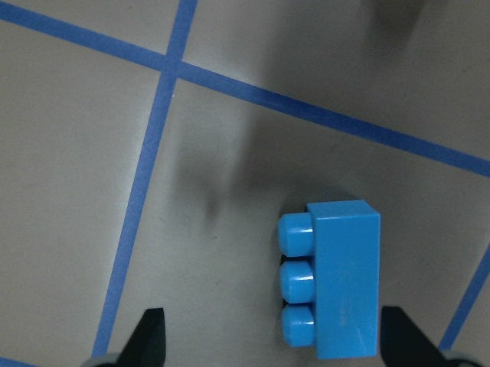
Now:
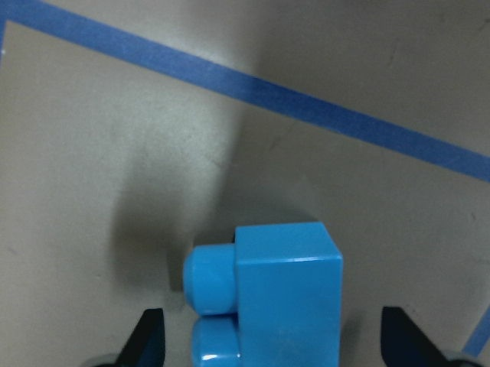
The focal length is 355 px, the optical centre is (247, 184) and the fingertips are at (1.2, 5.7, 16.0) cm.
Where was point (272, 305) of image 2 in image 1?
[336, 246]
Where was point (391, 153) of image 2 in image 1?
[407, 153]
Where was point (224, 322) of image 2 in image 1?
[303, 263]
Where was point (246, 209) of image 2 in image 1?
[313, 191]
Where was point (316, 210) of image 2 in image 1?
[359, 192]
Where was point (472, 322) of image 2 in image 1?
[469, 273]
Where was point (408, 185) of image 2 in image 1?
[419, 174]
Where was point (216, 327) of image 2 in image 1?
[298, 266]
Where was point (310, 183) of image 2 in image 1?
[355, 174]
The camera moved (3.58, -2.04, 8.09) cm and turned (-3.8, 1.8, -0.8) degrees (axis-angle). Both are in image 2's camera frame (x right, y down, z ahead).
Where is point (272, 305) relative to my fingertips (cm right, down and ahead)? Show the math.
In image 1: (336, 246)
Lens distortion: small
Without the rotation = (336, 246) rotated by (3.8, -1.8, 0.8) degrees = (323, 223)
Disparity in y = 223 − 305 = -82 px
Pixels from centre = 223 − 184 = 39 px
Depth = (focal length × move down − pixels from centre × move ahead) / disparity = (355 × (-2.04) − 39 × 8.09) / (-82) = (-724.2 − 315.51) / (-82) = -1039.71 / (-82) = 12.7 cm
Right of the camera = (x − centre x) × depth / focal length = (272 − 247) × 12.7 / 355 = 0.9 cm
Down from the camera = (y − centre y) × depth / focal length = (305 − 184) × 12.7 / 355 = 4.3 cm
Offset = (right, down, depth) − fingertips = (0.9, 4.3, 12.7) − (1.2, 5.7, 16.0) = (-0.3, -1.4, -3.3) cm
Is that point where the fingertips would close? no
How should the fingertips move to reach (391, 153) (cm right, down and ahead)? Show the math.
In image 1: (407, 153)
Lens distortion: small
Without the rotation = (407, 153) rotated by (3.8, -1.8, 0.8) degrees = (396, 132)
Disparity in y = 132 − 153 = -21 px
Pixels from centre = 132 − 184 = -52 px
Depth = (focal length × move down − pixels from centre × move ahead) / disparity = (355 × (-2.04) − (-52) × 8.09) / (-21) = (-724.2 − (-420.68)) / (-21) = -303.52 / (-21) = 14.5 cm
Right of the camera = (x − centre x) × depth / focal length = (391 − 247) × 14.5 / 355 = 5.9 cm
Down from the camera = (y − centre y) × depth / focal length = (153 − 184) × 14.5 / 355 = -1.3 cm
Offset = (right, down, depth) − fingertips = (5.9, -1.3, 14.5) − (1.2, 5.7, 16.0) = (4.7, -7.0, -1.5) cm
Is that point where the fingertips would close? no
